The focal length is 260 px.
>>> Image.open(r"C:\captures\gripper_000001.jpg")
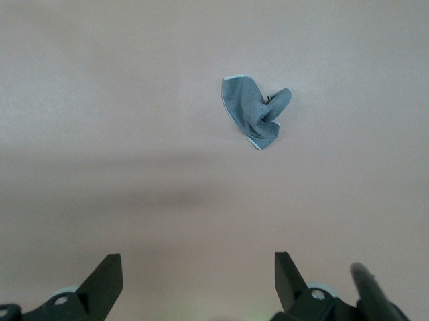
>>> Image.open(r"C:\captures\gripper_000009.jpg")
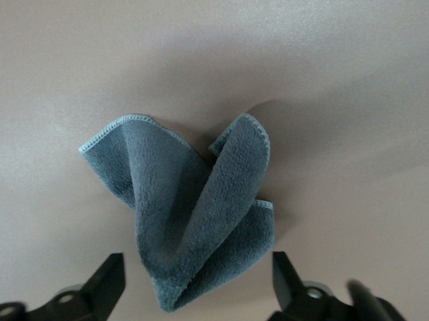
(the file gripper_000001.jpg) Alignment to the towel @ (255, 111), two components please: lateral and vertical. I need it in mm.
right by 92, up by 118
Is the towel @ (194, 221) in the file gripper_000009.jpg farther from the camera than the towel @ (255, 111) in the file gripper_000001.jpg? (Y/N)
N.
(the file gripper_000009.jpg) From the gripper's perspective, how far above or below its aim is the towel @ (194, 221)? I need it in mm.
up by 24
